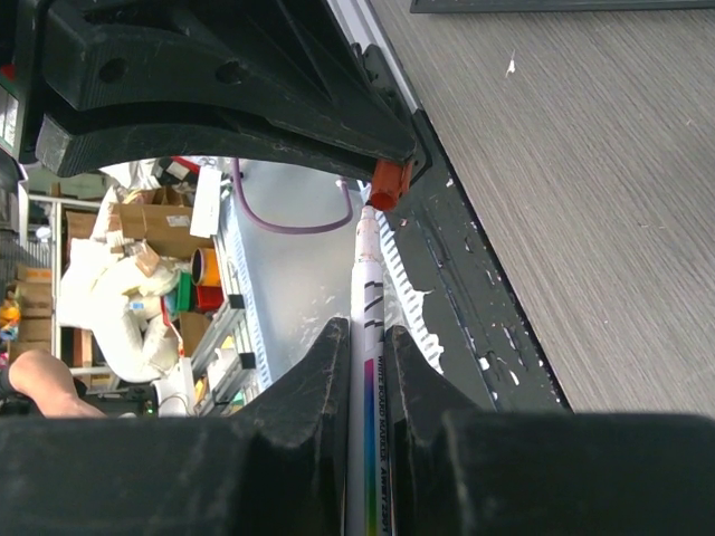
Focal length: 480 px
The distance from the camera to the white marker near (368, 290) is 5.7 inches.
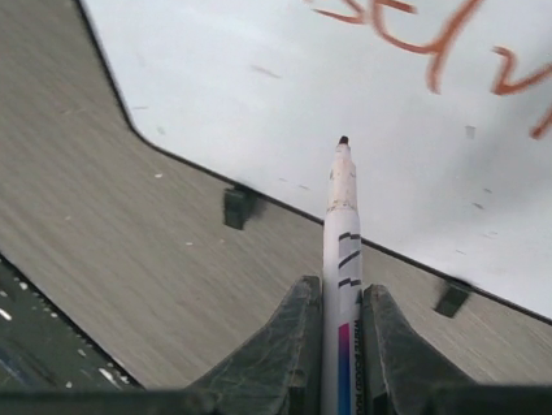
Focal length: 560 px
The distance from the camera to the marker near (340, 246) is 5.5 inches.
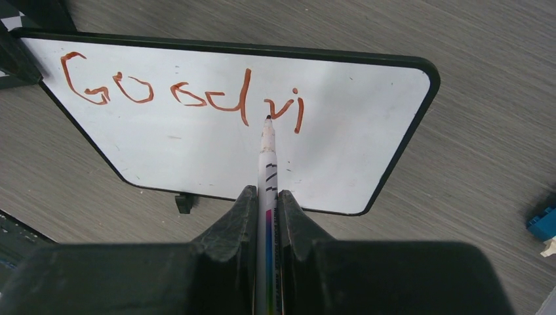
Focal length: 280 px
The distance from the camera to pixel (224, 151) is 10.5 inches.
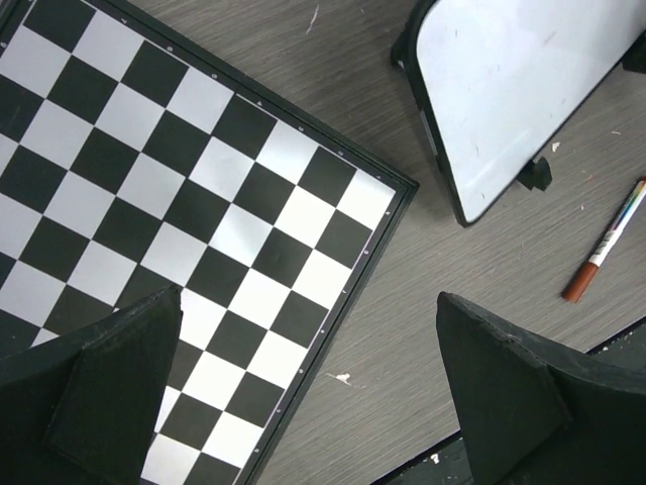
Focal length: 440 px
The distance from the camera to the checkerboard near (89, 182) is 11.9 inches.
